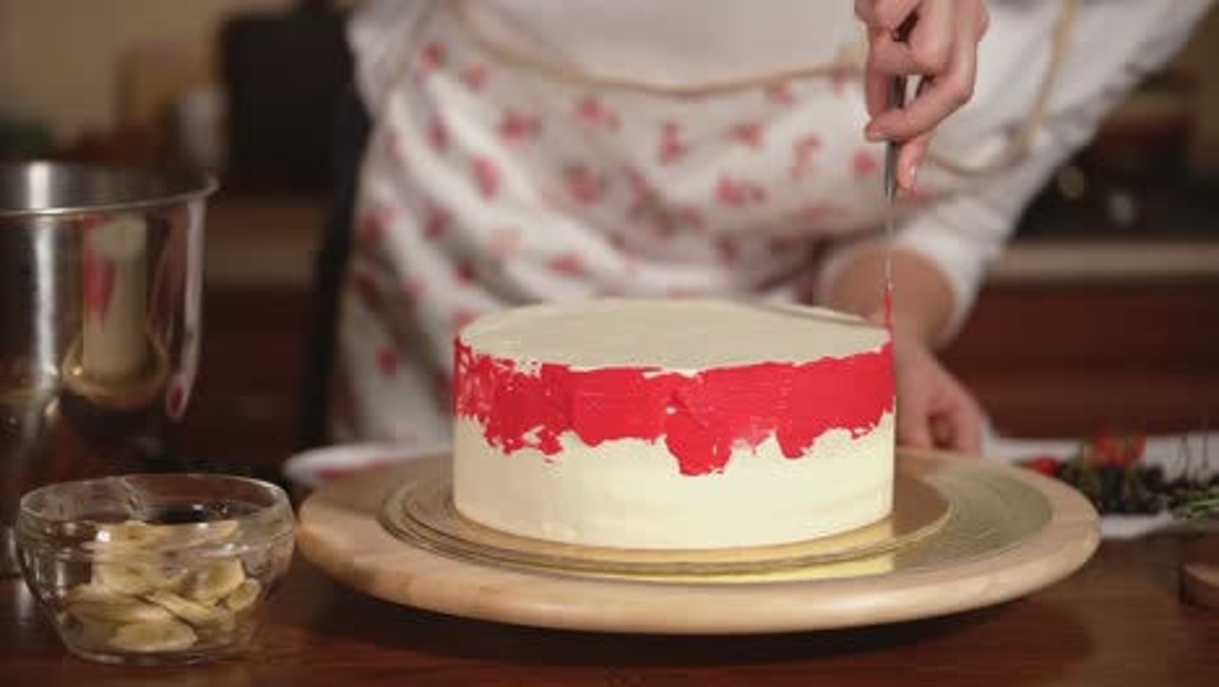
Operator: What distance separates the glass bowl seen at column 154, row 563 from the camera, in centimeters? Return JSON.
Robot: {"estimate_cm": 144}
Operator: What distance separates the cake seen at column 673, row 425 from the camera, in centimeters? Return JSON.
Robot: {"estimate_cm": 152}
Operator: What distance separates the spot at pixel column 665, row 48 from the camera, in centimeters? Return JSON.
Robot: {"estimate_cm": 212}
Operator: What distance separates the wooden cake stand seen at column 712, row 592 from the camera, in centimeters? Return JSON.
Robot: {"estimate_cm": 145}
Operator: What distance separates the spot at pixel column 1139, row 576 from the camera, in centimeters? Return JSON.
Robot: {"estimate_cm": 162}
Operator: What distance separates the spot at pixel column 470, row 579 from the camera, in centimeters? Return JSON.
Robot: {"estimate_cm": 148}
